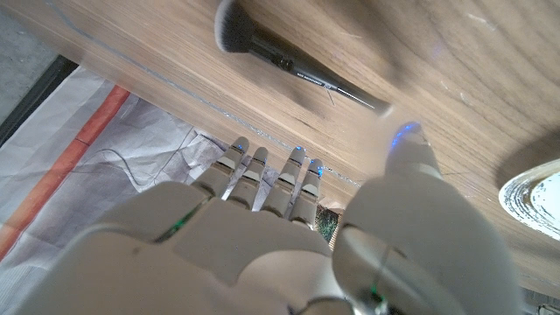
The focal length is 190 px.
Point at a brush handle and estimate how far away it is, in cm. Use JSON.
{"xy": [271, 48], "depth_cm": 15.1}
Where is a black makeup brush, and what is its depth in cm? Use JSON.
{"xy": [241, 36], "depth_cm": 15.1}
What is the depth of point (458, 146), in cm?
17.2
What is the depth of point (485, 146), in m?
0.159
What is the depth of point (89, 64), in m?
0.465
